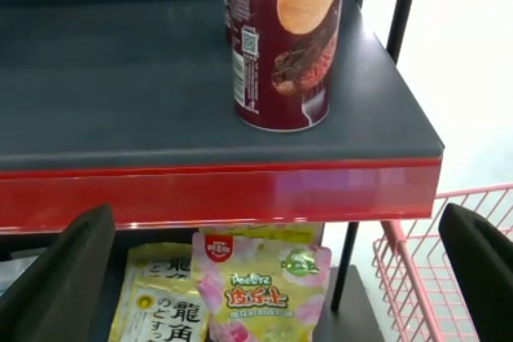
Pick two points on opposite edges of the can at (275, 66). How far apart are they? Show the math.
True size ≈ 6.2 cm
Endpoints: (233, 66), (332, 66)
Size in the image = 332 − 233 = 99 px
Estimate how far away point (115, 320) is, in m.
0.657
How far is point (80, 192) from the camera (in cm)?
26.1
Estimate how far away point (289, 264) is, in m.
0.550
